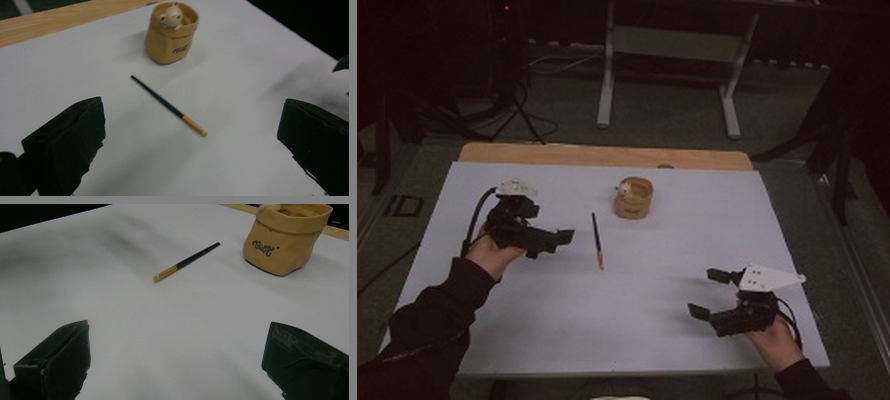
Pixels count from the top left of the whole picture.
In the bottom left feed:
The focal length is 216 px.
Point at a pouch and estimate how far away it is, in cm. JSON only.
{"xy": [286, 240], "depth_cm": 25.5}
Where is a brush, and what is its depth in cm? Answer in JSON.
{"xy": [188, 262], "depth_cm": 32.5}
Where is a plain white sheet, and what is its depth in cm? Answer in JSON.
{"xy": [143, 353], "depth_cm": 21.4}
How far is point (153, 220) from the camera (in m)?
0.47
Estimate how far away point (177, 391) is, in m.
0.18
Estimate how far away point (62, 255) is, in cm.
38.4
